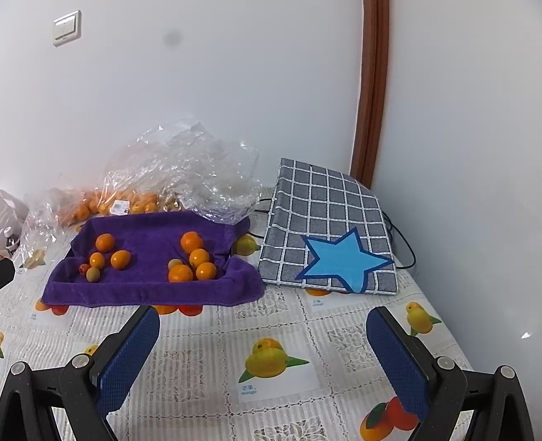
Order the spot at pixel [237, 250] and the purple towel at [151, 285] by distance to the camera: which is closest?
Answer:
The purple towel at [151, 285]
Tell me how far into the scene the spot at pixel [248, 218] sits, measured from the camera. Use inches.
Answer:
About 20.0 inches
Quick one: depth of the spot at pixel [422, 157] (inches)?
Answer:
About 19.2 inches
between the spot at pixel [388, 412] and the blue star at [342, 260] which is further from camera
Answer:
The blue star at [342, 260]
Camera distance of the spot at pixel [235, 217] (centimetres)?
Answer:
About 48.2 centimetres
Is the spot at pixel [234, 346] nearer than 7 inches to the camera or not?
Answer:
No
